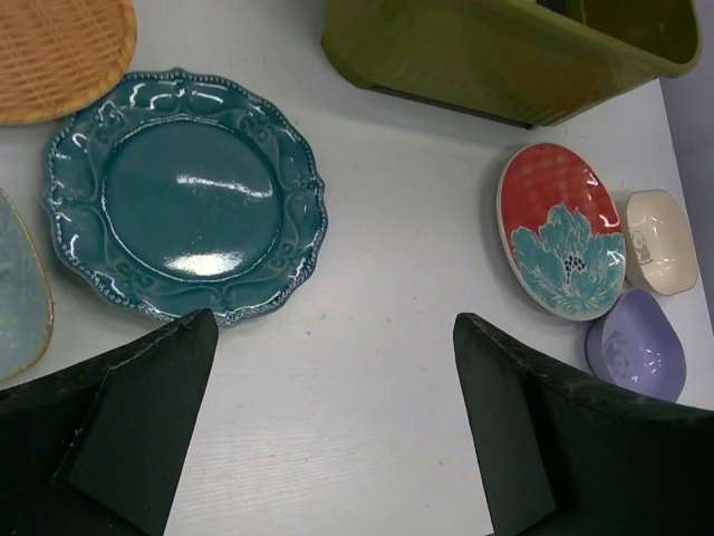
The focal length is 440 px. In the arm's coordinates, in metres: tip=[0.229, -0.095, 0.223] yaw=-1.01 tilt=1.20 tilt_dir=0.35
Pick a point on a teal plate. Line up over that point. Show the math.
Teal plate: pixel (184, 206)
Spot straight below the gripper: (210, 359)
Error right in the picture ≈ -0.030 m
Error up in the picture ≈ 0.114 m
Picture right, in the arm's axes = (cos(yaw), sin(yaw)) = (cos(-1.01), sin(-1.01)) = (0.532, -0.847)
Picture up, in the arm's axes = (-sin(yaw), cos(yaw)) = (0.847, 0.532)
Move = error right * picture right + error up * picture up = -0.030 * (0.532, -0.847) + 0.114 * (0.847, 0.532) = (0.081, 0.086) m
New position = tip + move = (0.229, -0.095) + (0.081, 0.086) = (0.310, -0.009) m
Distance to move = sqrt(0.081^2 + 0.086^2) = 0.118 m
Lined up before moving (within 0.02 m)? 0.118 >= 0.02, so no
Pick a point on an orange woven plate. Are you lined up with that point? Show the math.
Orange woven plate: pixel (65, 49)
Spot straight below the gripper: (210, 359)
Error right in the picture ≈ -0.123 m
Error up in the picture ≈ 0.212 m
Picture right, in the arm's axes = (cos(yaw), sin(yaw)) = (cos(-1.01), sin(-1.01)) = (0.532, -0.847)
Picture up, in the arm's axes = (-sin(yaw), cos(yaw)) = (0.847, 0.532)
Move = error right * picture right + error up * picture up = -0.123 * (0.532, -0.847) + 0.212 * (0.847, 0.532) = (0.114, 0.217) m
New position = tip + move = (0.229, -0.095) + (0.114, 0.217) = (0.343, 0.122) m
Distance to move = sqrt(0.114^2 + 0.217^2) = 0.245 m
Lined up (within 0.02 m)? 0.245 >= 0.02, so no
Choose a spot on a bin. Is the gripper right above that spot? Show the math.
Bin: pixel (529, 61)
Spot straight below the gripper: (210, 359)
Error right in the picture ≈ 0.234 m
Error up in the picture ≈ 0.263 m
Picture right, in the arm's axes = (cos(yaw), sin(yaw)) = (cos(-1.01), sin(-1.01)) = (0.532, -0.847)
Picture up, in the arm's axes = (-sin(yaw), cos(yaw)) = (0.847, 0.532)
Move = error right * picture right + error up * picture up = 0.234 * (0.532, -0.847) + 0.263 * (0.847, 0.532) = (0.347, -0.058) m
New position = tip + move = (0.229, -0.095) + (0.347, -0.058) = (0.576, -0.153) m
Distance to move = sqrt(0.347^2 + (-0.058)^2) = 0.352 m
Lined up (within 0.02 m)? 0.352 >= 0.02, so no
